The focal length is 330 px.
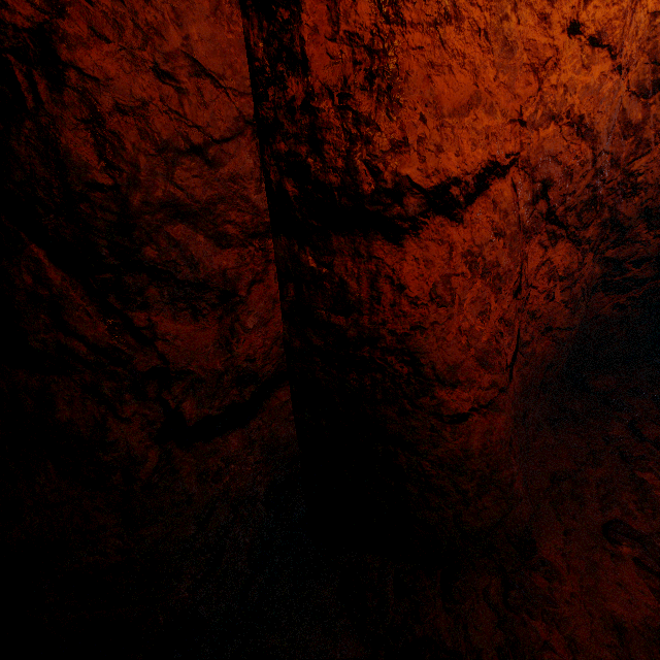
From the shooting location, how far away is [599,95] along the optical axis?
1888 millimetres

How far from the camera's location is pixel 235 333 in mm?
1449

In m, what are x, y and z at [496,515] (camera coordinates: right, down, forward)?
(0.87, 0.96, 1.71)

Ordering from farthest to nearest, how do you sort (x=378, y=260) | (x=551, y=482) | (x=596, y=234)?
(x=596, y=234) > (x=551, y=482) > (x=378, y=260)

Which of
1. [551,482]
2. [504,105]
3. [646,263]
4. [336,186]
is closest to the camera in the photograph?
[336,186]

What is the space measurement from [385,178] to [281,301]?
71cm

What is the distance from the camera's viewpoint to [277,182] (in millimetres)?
1357

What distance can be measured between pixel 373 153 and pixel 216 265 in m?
0.77

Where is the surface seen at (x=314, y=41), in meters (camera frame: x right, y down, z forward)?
(-0.06, -1.06, 1.21)

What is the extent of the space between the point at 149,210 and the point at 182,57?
19.7 inches

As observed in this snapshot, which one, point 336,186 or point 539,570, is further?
point 539,570

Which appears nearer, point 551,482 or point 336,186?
point 336,186

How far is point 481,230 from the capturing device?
1709mm

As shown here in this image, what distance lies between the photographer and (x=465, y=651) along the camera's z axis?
138 cm

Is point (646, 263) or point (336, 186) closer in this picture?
point (336, 186)

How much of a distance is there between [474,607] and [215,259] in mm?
1907

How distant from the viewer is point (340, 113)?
127 centimetres

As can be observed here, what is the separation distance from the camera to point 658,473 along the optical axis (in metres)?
2.17

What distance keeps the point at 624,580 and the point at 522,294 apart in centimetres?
157

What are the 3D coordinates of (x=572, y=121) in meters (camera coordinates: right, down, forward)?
(1.38, -1.19, 1.88)

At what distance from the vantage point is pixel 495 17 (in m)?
1.44

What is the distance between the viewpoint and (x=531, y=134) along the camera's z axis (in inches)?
69.0

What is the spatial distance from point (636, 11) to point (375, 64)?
178cm
